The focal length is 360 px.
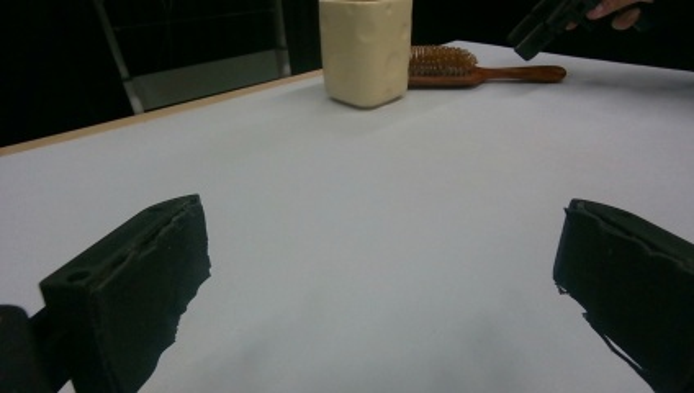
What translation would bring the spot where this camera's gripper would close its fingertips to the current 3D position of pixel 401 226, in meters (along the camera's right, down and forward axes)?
(0.026, 0.012, 0.119)

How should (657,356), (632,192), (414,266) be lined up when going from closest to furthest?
1. (657,356)
2. (414,266)
3. (632,192)

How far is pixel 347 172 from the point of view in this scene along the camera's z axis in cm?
29.3

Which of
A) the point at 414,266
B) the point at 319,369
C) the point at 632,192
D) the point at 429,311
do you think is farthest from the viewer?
the point at 632,192

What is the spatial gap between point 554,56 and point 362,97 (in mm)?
380

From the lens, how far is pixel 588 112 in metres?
0.382

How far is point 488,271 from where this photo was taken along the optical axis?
0.197 metres

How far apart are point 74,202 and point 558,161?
389 mm

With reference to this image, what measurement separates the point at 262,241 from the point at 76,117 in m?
1.631

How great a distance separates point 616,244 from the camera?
0.071 meters

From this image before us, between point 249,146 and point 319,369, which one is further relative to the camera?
point 249,146

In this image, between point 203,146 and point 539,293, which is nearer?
point 539,293

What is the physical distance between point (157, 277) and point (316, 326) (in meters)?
0.112

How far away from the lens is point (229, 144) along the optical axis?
34.7cm

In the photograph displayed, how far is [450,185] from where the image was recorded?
0.270 meters

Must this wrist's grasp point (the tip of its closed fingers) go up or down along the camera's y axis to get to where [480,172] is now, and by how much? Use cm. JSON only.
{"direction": "up", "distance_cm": 2.7}

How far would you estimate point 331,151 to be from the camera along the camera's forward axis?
0.327m

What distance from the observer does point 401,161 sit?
306 mm

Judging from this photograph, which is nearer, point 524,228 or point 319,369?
point 319,369

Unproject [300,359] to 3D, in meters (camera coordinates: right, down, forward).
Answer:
(-0.021, 0.072, 0.158)

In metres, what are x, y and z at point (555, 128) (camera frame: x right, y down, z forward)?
(0.207, -0.068, 0.351)

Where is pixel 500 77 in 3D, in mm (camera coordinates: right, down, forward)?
(204, -159, 473)

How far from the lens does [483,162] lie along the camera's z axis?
11.75 inches

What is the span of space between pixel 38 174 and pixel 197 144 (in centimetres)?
13.5

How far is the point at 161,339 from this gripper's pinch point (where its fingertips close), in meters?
0.067

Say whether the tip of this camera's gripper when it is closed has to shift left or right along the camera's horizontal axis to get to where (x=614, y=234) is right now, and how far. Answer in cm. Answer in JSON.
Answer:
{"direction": "right", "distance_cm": 4.4}

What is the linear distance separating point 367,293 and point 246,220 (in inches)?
4.11
